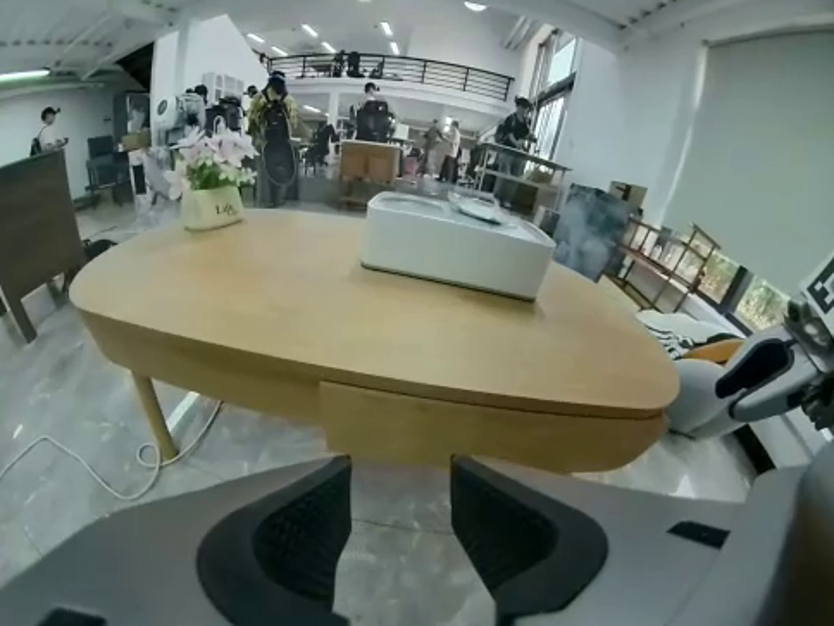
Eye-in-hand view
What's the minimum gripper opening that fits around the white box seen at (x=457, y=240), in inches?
About 3.6 inches
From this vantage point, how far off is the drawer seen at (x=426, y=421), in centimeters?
About 21.3 centimeters
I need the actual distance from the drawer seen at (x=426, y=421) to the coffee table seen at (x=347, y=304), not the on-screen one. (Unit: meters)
About 0.146 meters
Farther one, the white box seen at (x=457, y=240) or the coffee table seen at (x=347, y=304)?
The white box
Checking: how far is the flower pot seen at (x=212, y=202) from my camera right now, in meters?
About 0.413 meters
